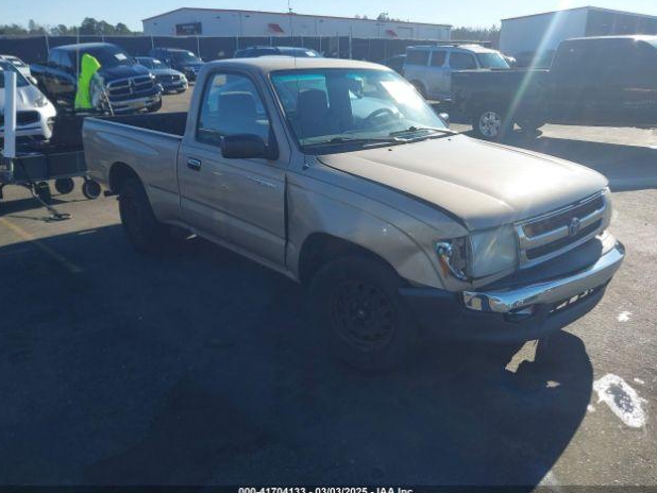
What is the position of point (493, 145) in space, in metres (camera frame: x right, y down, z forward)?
(1.36, -0.84, 4.51)

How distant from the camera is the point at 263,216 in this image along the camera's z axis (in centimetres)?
411

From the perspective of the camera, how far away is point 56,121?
8.16 m

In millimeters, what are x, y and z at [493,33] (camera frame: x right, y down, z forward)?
(23395, -30163, 77543)

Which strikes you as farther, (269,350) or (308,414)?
(269,350)

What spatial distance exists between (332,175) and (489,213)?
1.04 metres

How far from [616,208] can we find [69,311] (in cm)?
671

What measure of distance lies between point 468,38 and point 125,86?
72446 millimetres

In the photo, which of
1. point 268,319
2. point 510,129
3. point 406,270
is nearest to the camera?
point 406,270

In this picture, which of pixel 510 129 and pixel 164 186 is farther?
pixel 510 129

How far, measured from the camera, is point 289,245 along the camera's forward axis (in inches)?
155

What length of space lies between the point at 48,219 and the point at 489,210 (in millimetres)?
6321

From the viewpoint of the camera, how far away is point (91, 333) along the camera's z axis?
4.30 m

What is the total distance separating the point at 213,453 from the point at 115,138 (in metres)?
3.99

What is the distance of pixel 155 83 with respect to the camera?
58.0 ft

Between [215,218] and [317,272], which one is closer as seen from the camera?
[317,272]

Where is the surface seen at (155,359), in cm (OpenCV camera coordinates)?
(-122, 80, 390)

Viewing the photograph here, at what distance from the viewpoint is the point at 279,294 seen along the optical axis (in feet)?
16.2

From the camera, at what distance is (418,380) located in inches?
141

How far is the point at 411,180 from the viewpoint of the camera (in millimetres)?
3383

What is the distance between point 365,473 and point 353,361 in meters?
0.93

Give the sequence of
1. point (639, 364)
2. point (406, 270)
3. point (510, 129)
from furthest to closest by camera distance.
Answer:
point (510, 129)
point (639, 364)
point (406, 270)

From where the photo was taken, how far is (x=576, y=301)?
3.43 metres
